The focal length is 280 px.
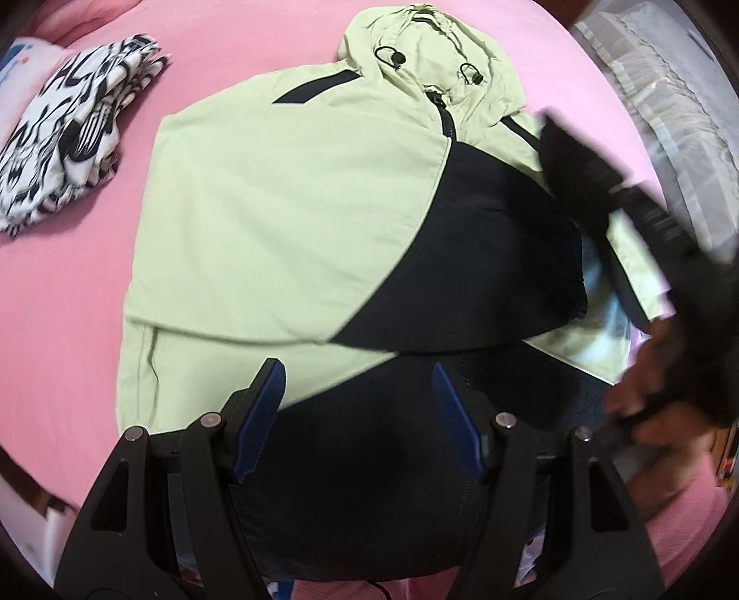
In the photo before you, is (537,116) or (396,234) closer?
(396,234)

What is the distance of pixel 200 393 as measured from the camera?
207mm

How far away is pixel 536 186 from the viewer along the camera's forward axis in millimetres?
284

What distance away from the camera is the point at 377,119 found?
10.99 inches

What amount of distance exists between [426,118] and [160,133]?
324mm

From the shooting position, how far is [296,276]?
237 mm

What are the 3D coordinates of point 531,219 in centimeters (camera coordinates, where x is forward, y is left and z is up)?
(27.5, -19.0, 8.8)

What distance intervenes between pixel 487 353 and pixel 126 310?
0.337 meters

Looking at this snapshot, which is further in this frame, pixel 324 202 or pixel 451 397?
pixel 324 202

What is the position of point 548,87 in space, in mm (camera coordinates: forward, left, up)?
(404, -415, 474)

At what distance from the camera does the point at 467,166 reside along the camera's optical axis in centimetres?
27.7

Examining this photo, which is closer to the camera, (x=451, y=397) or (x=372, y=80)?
(x=451, y=397)

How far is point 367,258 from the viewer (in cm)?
24.1

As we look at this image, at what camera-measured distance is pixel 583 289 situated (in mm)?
267

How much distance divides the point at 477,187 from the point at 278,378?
271 millimetres

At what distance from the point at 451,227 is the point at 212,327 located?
0.766ft

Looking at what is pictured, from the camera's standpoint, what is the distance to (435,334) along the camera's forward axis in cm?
23.5

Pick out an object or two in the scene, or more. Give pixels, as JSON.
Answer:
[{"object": "pink bed", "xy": [60, 300]}]
